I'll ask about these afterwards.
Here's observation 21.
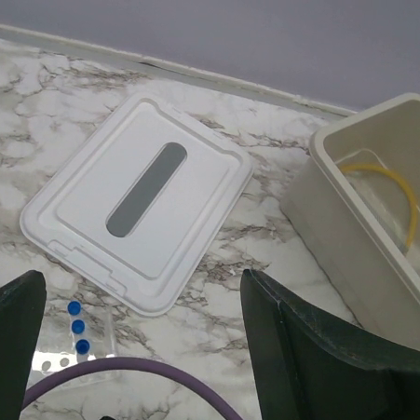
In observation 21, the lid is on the left.
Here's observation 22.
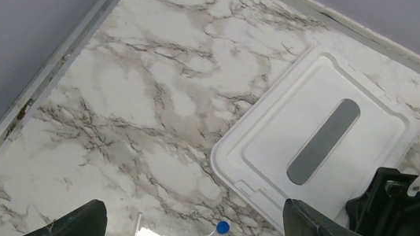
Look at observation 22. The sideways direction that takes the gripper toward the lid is right.
